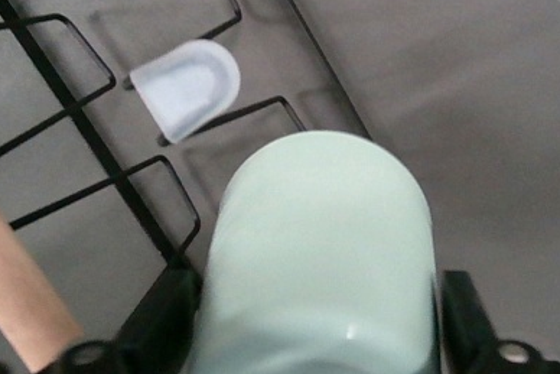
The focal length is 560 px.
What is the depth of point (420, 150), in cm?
29.5
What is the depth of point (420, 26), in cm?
28.2
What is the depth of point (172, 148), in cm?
30.0
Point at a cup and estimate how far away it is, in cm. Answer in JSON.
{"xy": [313, 354], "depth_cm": 11.5}
